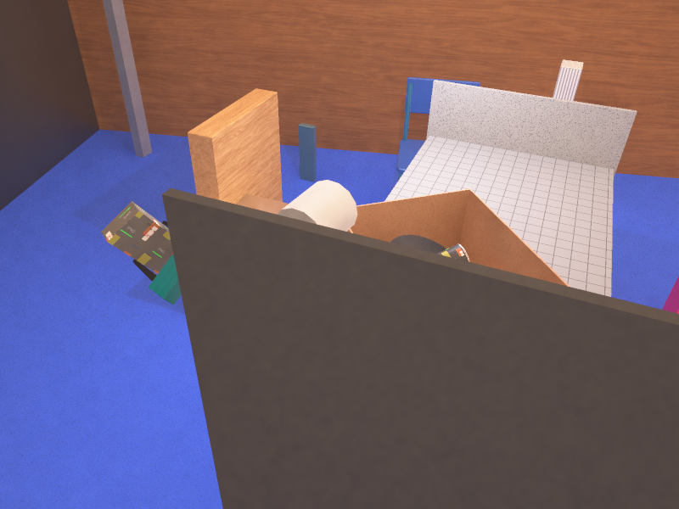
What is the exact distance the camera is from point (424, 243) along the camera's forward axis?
150.6 cm

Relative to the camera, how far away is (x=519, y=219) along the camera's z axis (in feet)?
6.104

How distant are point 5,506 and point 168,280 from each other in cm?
150.5

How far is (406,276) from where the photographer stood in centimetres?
68.8

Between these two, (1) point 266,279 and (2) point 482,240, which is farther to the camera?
(2) point 482,240

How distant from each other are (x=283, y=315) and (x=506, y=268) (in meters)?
0.828

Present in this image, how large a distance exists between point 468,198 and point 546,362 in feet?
3.147

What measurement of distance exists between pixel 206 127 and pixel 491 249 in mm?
1573

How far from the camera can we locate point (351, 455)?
3.119 feet

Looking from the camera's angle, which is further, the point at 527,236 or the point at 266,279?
the point at 527,236

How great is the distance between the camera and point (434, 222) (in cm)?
160.1

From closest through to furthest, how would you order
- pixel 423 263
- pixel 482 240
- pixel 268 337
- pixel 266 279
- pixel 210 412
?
pixel 423 263, pixel 266 279, pixel 268 337, pixel 210 412, pixel 482 240

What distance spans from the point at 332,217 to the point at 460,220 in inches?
33.63

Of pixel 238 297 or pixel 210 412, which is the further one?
pixel 210 412

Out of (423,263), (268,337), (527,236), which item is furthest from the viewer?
(527,236)

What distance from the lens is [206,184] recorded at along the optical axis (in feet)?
8.659

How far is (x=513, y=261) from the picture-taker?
1417 millimetres

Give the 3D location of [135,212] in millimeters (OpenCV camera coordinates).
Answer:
(-410, -84, 1108)

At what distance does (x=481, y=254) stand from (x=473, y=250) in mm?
47

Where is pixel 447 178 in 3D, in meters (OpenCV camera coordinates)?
(0.408, -0.286, 2.080)

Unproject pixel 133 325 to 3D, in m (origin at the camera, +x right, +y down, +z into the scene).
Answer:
(-1.019, 0.351, 2.733)

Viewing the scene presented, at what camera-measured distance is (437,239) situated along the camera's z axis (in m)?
1.644

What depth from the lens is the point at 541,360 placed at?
67.8 centimetres
